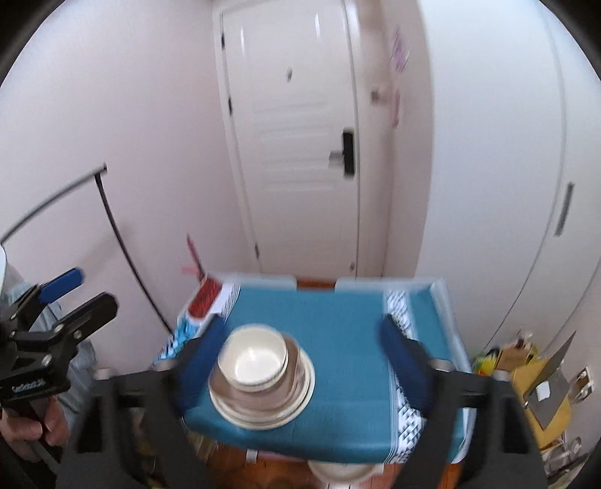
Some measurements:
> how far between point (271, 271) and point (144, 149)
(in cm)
137.4 centimeters
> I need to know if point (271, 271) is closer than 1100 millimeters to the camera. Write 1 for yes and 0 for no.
0
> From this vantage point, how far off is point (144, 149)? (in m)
0.727 meters
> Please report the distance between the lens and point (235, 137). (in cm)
134.3 centimeters
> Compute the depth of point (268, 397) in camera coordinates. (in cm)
29.0 centimeters
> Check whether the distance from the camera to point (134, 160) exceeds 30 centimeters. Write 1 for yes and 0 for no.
1
